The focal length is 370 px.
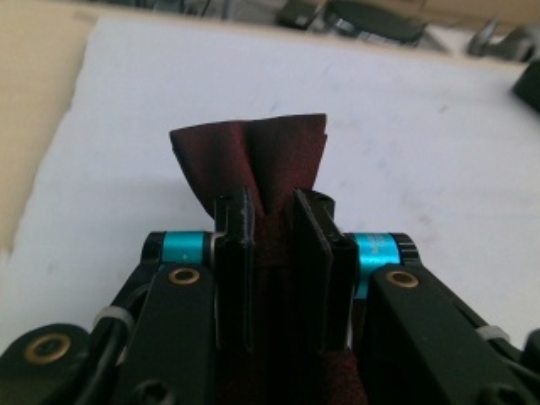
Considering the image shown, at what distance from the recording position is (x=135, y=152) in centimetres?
18.8

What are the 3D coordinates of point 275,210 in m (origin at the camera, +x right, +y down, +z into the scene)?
(0.002, 0.002, 0.114)

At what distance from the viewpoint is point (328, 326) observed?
0.08 meters

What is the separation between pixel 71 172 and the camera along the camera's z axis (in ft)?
0.55

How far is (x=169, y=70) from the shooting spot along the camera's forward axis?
9.95 inches

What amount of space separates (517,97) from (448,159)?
163mm

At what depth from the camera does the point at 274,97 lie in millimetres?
260

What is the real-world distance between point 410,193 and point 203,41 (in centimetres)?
20.1

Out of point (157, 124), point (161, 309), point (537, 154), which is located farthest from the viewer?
point (537, 154)

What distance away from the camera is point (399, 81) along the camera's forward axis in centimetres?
32.6

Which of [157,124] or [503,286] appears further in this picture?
[157,124]

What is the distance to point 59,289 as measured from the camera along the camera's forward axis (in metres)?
0.13

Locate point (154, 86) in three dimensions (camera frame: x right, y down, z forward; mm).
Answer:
(-76, -76, 234)

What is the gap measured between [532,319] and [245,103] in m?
0.19

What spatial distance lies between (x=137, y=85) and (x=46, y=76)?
0.254 feet

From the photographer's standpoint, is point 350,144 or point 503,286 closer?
point 503,286

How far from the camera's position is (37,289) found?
0.416 feet
